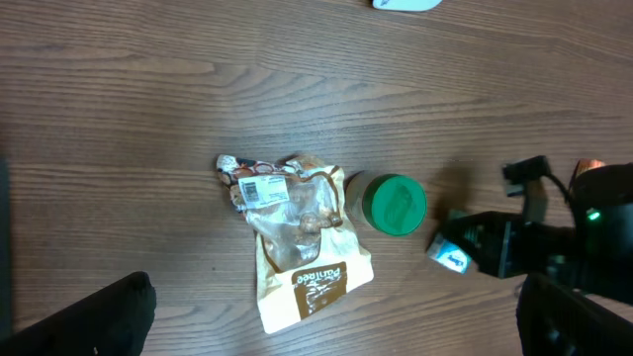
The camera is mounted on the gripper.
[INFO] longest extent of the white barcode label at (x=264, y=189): 48 mm
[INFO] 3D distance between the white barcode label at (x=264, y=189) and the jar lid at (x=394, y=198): 139 mm
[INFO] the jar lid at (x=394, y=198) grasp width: 70 mm
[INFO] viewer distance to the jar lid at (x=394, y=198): 341 mm
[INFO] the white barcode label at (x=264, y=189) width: 33 mm
